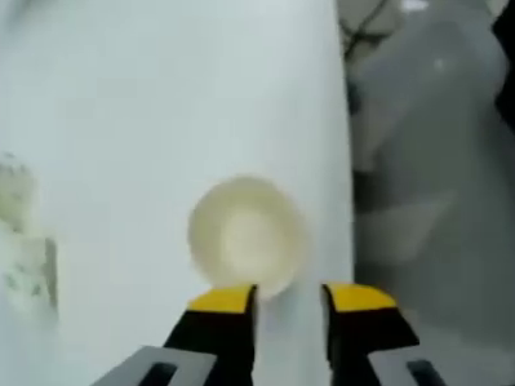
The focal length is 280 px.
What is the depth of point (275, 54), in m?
0.303
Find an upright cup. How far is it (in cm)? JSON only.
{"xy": [247, 235], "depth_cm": 15.8}
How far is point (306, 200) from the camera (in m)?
0.257
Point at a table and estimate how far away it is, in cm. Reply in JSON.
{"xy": [138, 69], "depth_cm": 28.9}
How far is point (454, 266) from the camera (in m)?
0.188
